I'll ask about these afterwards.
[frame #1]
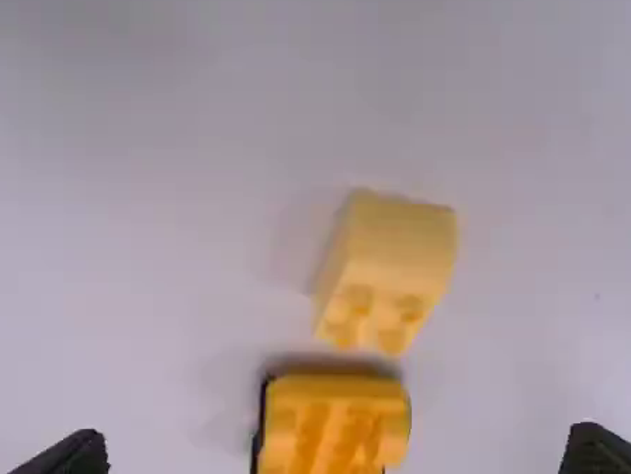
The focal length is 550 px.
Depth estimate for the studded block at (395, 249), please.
15.5 centimeters
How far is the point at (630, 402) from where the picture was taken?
25.0 centimeters
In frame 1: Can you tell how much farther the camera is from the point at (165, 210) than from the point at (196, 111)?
2.1 centimeters
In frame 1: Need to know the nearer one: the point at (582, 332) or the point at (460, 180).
the point at (460, 180)
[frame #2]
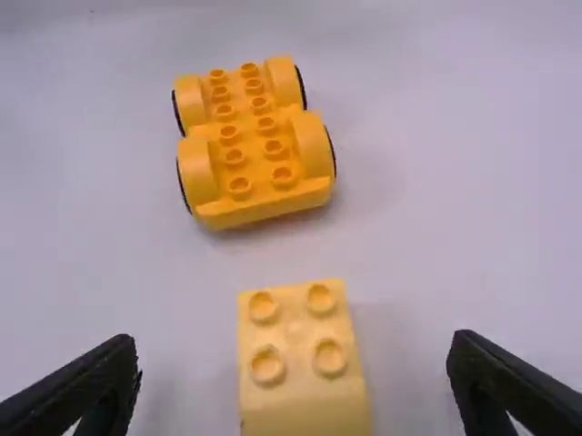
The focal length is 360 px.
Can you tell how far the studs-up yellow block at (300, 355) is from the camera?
9.6 centimeters
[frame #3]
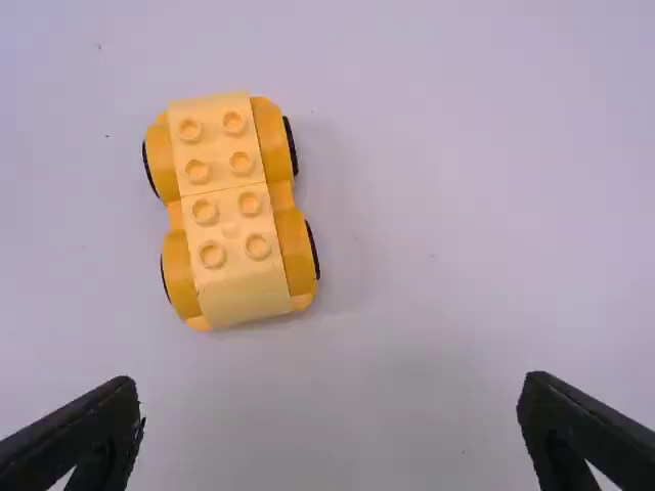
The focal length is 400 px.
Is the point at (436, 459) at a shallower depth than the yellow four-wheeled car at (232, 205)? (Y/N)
N
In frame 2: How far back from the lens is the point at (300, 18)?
26.6 centimeters
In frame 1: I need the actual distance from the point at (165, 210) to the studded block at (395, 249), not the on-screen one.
6.6 centimeters
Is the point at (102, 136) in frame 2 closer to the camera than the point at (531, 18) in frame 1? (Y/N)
N
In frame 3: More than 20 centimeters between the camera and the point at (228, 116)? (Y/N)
N
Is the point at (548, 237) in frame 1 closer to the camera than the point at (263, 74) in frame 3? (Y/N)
Y
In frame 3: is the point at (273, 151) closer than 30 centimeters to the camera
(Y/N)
Y
